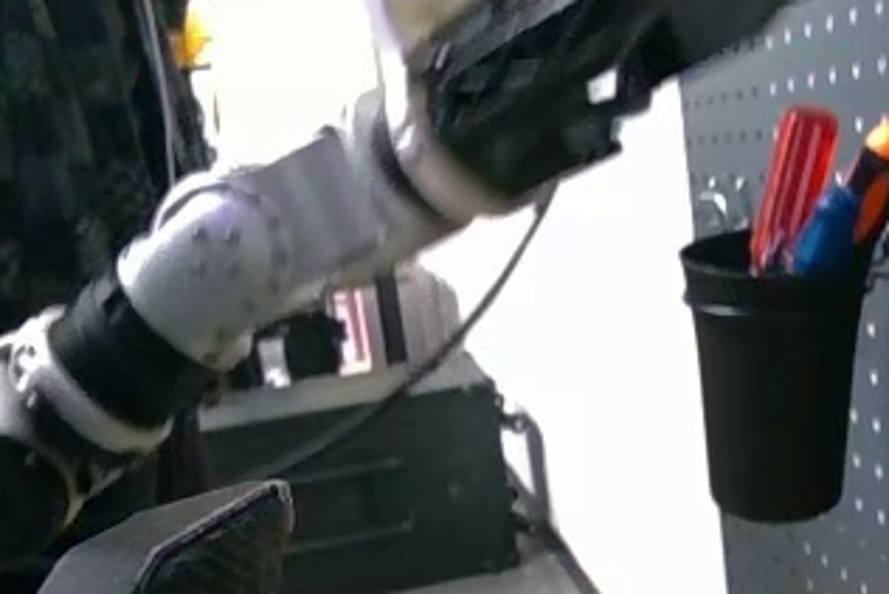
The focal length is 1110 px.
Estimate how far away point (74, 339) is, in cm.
41.8
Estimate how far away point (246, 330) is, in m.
0.422
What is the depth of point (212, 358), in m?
0.425
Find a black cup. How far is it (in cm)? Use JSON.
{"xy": [786, 440], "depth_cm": 47.8}
